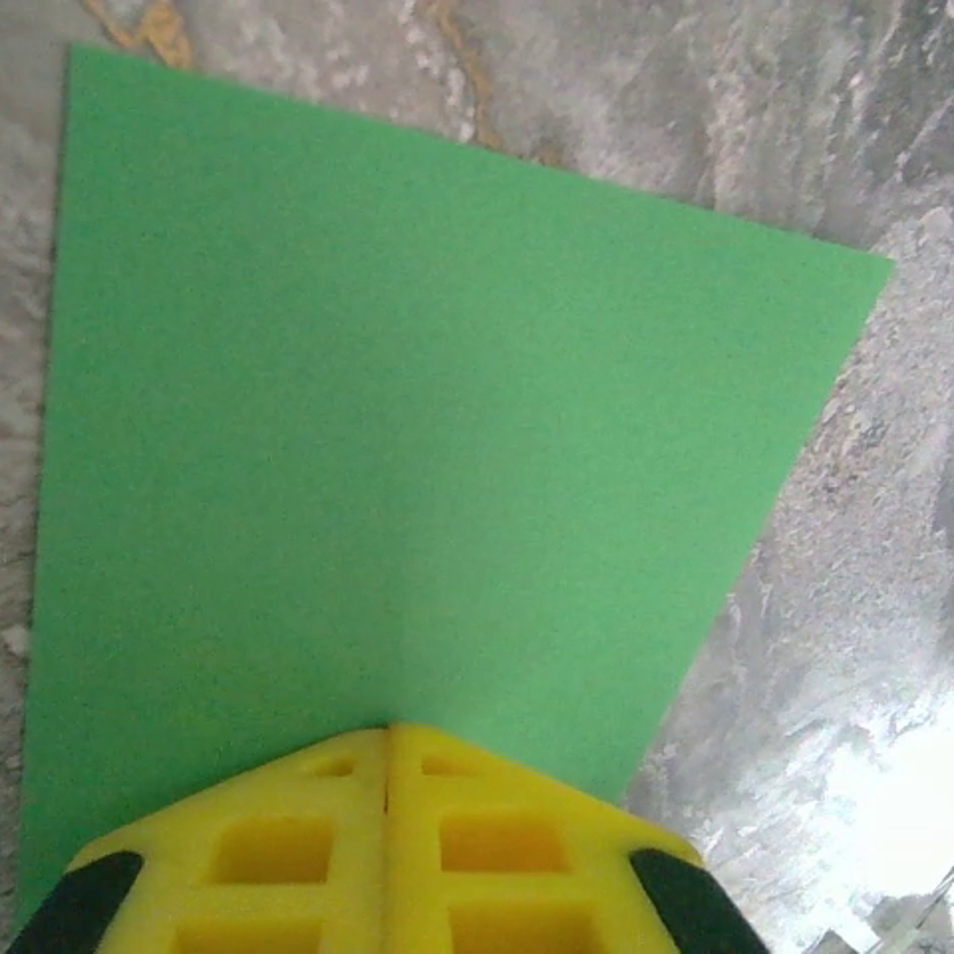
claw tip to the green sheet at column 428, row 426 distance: 45 millimeters.
